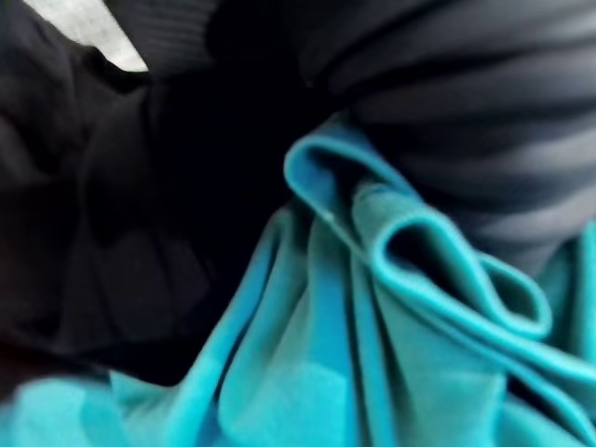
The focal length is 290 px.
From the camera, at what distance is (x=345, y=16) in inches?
2.43

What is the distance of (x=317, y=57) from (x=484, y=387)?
0.080 m

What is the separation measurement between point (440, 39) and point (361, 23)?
1.7 centimetres

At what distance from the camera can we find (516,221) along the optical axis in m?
0.063

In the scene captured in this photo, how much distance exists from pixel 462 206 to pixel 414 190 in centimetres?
1.1

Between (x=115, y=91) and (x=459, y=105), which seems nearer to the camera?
(x=459, y=105)

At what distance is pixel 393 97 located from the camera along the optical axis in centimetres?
6.7

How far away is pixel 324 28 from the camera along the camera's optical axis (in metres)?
0.067

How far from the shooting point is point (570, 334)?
0.060m

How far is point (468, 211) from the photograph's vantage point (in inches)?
2.58

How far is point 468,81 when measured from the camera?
0.199ft

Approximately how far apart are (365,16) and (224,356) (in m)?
0.085

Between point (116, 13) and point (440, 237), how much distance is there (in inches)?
4.10

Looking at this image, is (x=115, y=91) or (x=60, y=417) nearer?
(x=60, y=417)

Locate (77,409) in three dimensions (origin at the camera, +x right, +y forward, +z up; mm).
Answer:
(-80, 103, -60)

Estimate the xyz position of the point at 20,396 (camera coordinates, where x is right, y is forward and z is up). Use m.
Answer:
(-0.112, 0.113, -0.062)

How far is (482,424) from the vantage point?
0.050 m

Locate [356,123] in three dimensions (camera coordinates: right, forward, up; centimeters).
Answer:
(1.3, 7.3, 3.0)

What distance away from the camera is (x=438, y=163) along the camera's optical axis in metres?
0.065

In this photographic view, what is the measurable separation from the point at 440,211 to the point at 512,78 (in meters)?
0.030

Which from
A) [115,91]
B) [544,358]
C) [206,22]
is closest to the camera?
[544,358]

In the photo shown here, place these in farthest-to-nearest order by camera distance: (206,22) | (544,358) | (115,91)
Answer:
1. (115,91)
2. (206,22)
3. (544,358)

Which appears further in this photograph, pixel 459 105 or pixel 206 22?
pixel 206 22
